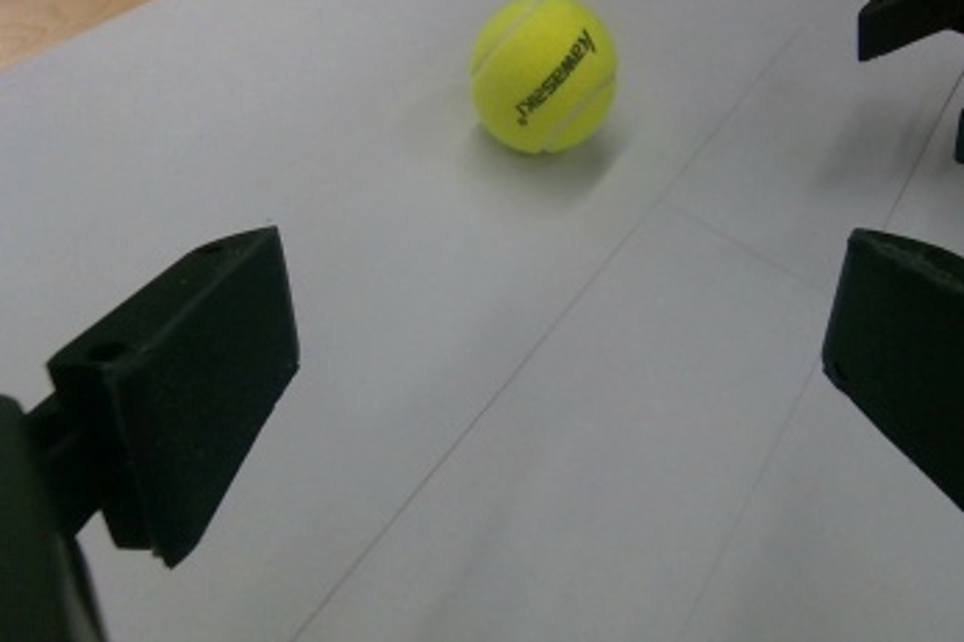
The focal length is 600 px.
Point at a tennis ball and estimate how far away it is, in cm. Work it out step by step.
Location: (545, 51)
Edge pixels: (470, 73), (615, 73)
Size in the image = 615 − 470 = 145 px
True size ≈ 6.1 cm
Depth = focal length × true size ÷ size in the image = 600 × 6.1 ÷ 145 = 25.2 cm
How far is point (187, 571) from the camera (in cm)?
17.7
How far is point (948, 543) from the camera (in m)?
0.20
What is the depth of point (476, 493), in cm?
19.8
